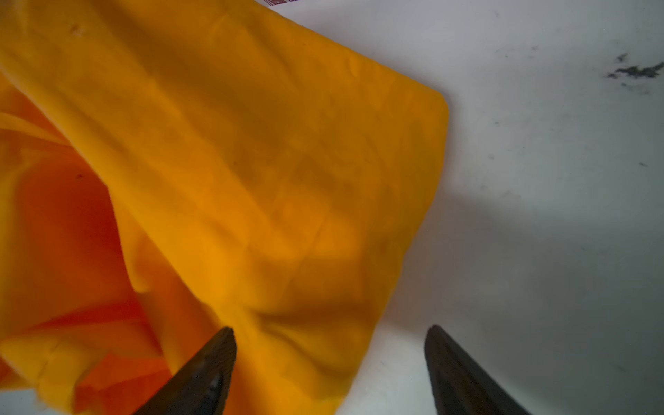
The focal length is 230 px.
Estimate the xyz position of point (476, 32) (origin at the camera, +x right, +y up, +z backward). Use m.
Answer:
(0.137, 0.150, -0.218)

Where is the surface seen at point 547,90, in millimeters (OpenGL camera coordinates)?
(163, 80, -175)

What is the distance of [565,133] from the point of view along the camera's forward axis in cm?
16.0

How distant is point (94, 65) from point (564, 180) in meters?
0.253

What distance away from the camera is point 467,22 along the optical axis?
22.6cm

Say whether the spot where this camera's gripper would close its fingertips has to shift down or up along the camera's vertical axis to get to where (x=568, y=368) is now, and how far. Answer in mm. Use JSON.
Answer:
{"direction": "down", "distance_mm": 31}

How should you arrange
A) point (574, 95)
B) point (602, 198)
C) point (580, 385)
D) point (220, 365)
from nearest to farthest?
point (220, 365) < point (580, 385) < point (602, 198) < point (574, 95)

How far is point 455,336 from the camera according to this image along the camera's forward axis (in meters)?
0.145

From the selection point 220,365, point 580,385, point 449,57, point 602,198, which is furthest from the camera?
point 449,57

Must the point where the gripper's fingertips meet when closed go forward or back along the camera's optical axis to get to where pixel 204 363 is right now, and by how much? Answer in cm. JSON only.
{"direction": "back", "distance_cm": 2.2}

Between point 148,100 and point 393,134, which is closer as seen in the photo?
point 148,100

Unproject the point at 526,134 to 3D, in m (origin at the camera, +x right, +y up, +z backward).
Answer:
(0.143, 0.047, -0.170)

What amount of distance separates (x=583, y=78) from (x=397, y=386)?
24.0cm

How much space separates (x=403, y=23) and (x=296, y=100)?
0.212 m

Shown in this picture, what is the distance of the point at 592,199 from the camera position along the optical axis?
142 millimetres

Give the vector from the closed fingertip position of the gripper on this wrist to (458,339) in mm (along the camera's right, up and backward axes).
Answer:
(80, -28, -49)

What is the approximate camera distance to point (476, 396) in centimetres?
6.3

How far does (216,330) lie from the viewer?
14.1 centimetres

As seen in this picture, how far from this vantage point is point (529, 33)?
19.8 centimetres

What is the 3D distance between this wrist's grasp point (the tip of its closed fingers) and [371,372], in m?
0.086

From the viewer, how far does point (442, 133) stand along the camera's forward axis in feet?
0.597

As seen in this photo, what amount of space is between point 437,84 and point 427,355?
20.7cm

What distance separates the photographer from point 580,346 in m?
0.123

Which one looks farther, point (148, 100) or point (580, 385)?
point (580, 385)

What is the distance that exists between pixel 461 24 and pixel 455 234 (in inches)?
7.89

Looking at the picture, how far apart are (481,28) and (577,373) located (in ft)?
0.839
